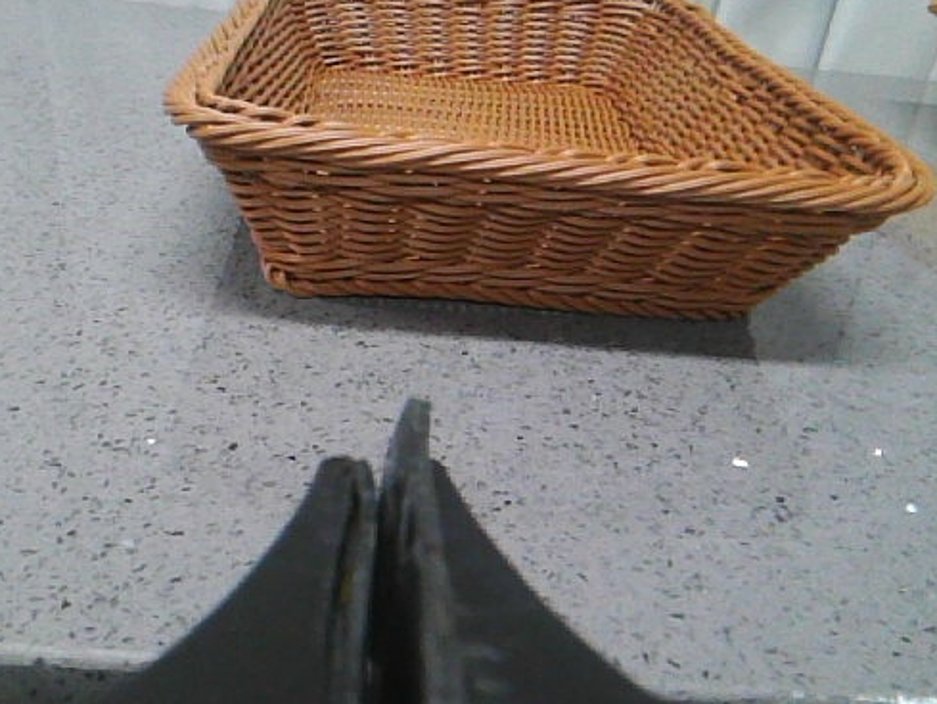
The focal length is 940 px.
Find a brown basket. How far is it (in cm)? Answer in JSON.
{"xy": [506, 187], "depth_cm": 27.6}
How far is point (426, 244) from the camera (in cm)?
30.2
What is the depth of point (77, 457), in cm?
23.7
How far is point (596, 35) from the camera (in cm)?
57.4
